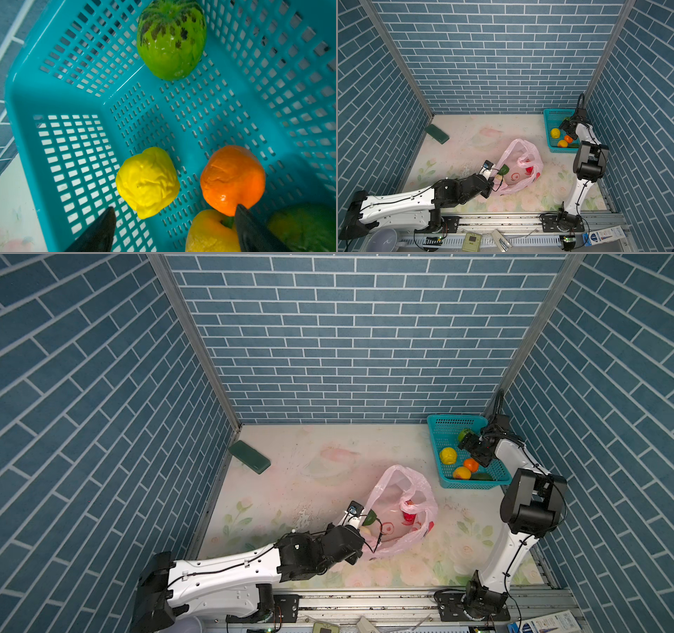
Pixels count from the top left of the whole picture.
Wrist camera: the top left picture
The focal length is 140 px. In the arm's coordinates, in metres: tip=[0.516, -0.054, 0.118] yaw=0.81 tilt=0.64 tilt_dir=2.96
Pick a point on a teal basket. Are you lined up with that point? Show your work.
Teal basket: pixel (25, 109)
Going straight down, the gripper lands at: (200, 176)
Offset right in the picture ≈ -0.180 m
Offset up in the picture ≈ 0.079 m
Picture right, in the arm's axes = (cos(yaw), sin(yaw)) = (cos(0.81), sin(0.81)) = (0.689, 0.724)
Picture up, in the arm's axes = (-sin(yaw), cos(yaw)) = (-0.724, 0.689)
Move = offset right * picture right + offset up * picture up = -0.180 * (0.689, 0.724) + 0.079 * (-0.724, 0.689) = (-0.181, -0.076) m
New position = tip + move = (0.516, -0.054) + (-0.181, -0.076) = (0.335, -0.130) m
Length of the move = sqrt((-0.181)^2 + (-0.076)^2) = 0.196 m
Lined up (within 0.02 m)? 0.196 >= 0.02, so no
